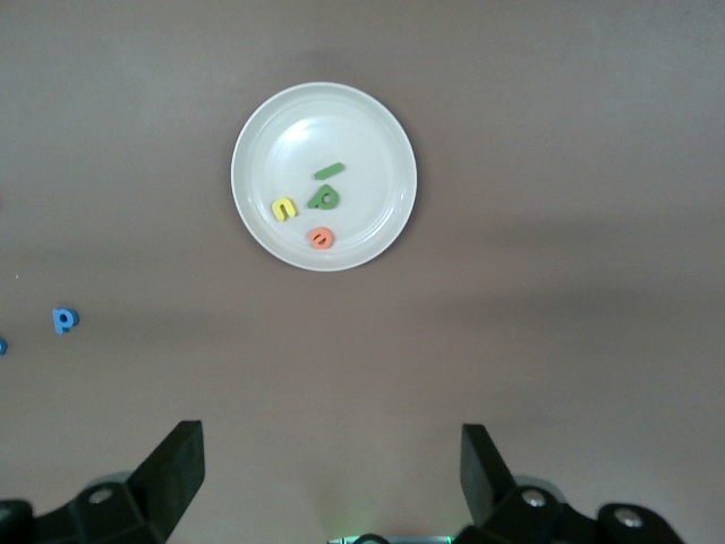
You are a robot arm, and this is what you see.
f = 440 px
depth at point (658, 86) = 18 inches
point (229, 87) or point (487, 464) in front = point (487, 464)
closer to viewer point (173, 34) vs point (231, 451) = point (173, 34)
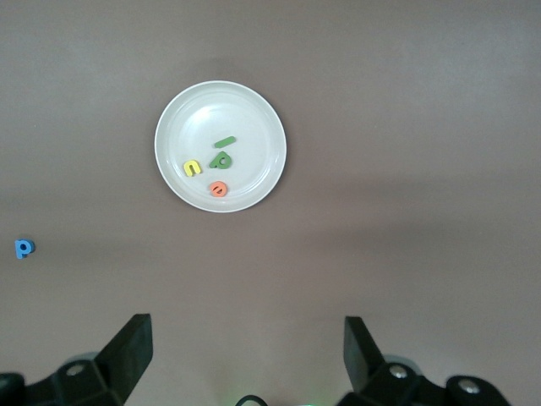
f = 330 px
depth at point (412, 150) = 21 inches
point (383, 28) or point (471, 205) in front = point (383, 28)
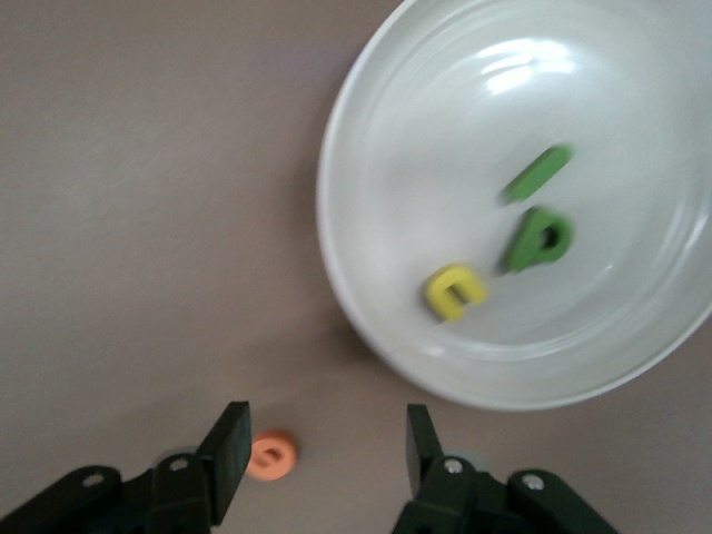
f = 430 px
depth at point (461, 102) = 7 inches
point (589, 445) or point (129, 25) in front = point (129, 25)
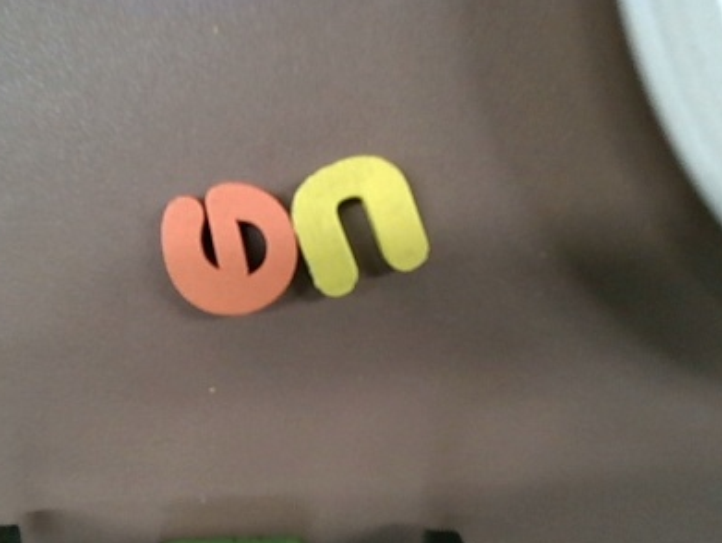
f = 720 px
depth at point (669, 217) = 6 inches
